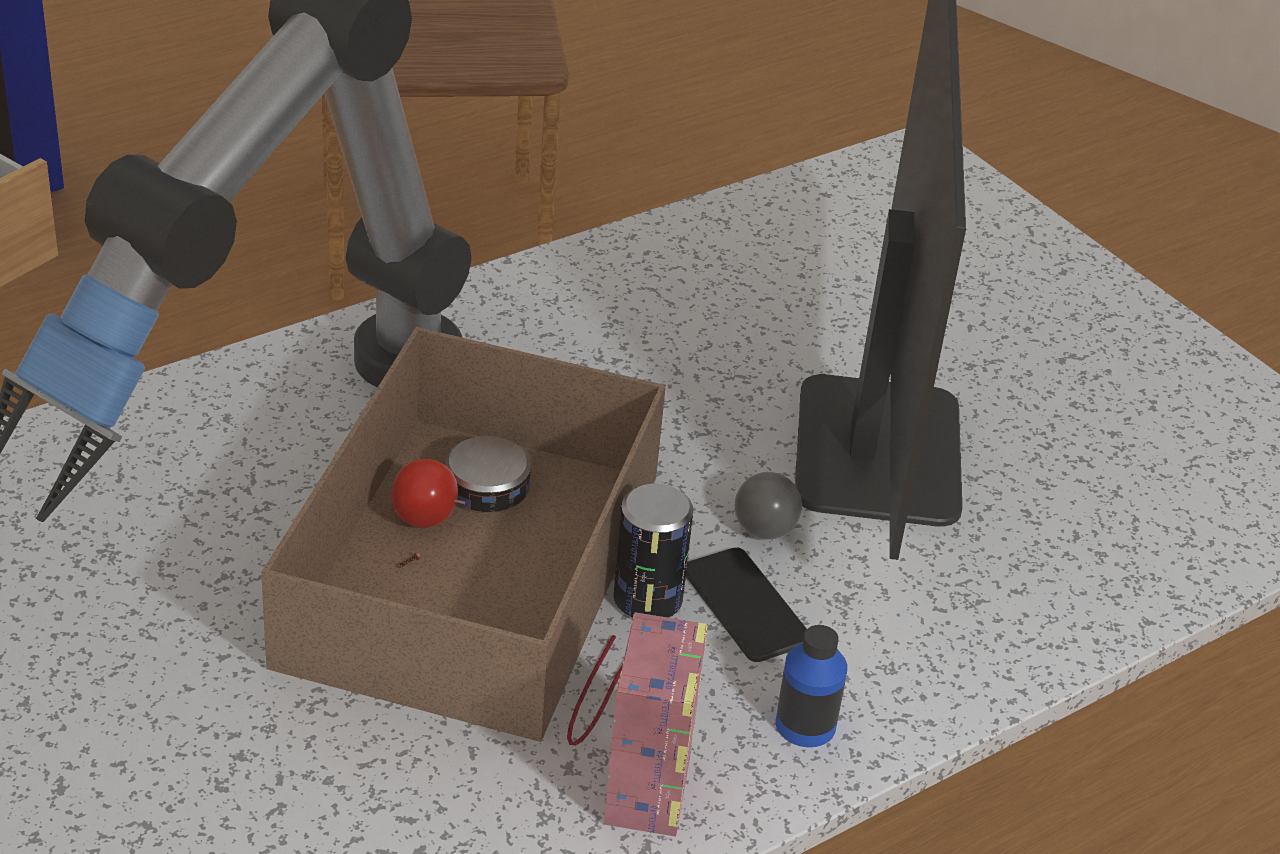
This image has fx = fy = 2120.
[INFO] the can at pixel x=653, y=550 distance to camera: 1.93 metres
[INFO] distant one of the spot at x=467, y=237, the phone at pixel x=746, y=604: the spot at x=467, y=237
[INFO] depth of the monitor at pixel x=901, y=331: 2.07 metres
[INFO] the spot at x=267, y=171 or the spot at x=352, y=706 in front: the spot at x=352, y=706
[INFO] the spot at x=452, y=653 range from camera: 1.83 metres
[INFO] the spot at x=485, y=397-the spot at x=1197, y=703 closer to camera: the spot at x=485, y=397
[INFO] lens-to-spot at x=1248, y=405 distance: 2.32 metres
